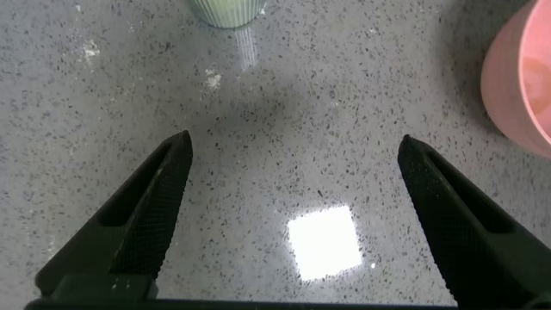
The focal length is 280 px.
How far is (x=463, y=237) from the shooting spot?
8.0 cm

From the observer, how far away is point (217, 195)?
0.25m

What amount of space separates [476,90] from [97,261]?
1.022 feet

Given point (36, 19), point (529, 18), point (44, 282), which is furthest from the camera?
point (36, 19)

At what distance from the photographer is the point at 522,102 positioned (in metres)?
0.19

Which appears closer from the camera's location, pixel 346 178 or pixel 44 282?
pixel 44 282

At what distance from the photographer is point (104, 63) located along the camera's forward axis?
24.4 centimetres

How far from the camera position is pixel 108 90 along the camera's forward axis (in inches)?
9.61

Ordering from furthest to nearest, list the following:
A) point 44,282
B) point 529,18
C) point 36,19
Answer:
point 36,19
point 529,18
point 44,282

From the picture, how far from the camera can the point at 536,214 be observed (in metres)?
0.26

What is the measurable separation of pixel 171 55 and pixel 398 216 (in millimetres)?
251

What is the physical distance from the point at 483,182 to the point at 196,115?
27.2 cm

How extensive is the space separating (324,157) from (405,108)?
8.8cm

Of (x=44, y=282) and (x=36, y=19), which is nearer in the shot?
(x=44, y=282)

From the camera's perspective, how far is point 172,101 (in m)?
0.25

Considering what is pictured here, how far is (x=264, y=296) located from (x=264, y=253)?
0.130 feet

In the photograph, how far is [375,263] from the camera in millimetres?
255

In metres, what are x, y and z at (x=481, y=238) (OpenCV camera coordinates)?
(0.056, 0.022, 0.073)

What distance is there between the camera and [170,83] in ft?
0.81

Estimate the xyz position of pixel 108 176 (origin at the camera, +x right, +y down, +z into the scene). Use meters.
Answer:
(-0.144, 0.020, 0.245)

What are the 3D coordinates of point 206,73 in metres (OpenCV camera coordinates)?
(-0.057, -0.071, 0.247)

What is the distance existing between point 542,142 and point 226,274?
0.26m

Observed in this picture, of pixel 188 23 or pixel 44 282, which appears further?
pixel 188 23
